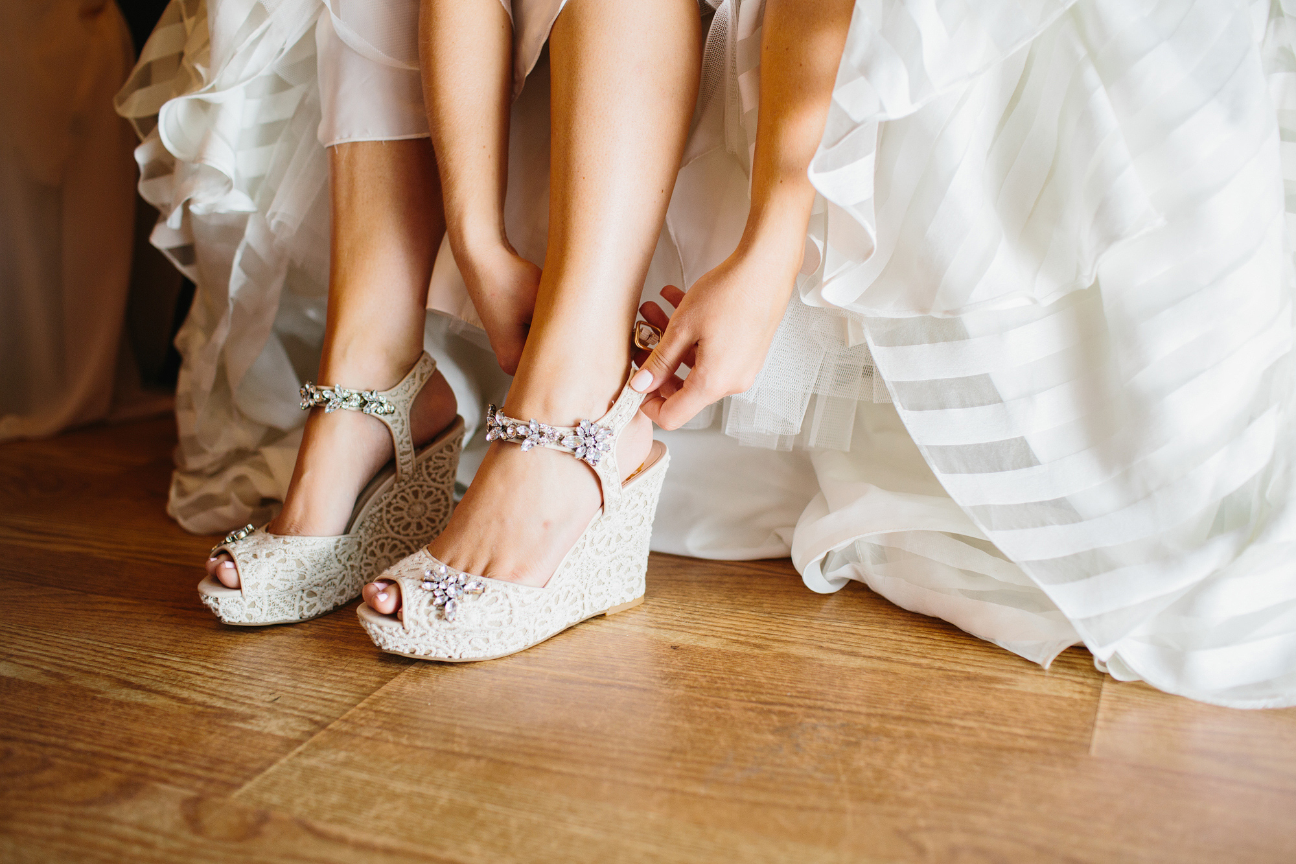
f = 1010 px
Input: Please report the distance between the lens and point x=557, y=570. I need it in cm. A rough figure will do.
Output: 59
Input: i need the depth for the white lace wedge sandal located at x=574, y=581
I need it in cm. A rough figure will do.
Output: 60
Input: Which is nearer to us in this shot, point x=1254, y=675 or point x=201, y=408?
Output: point x=1254, y=675
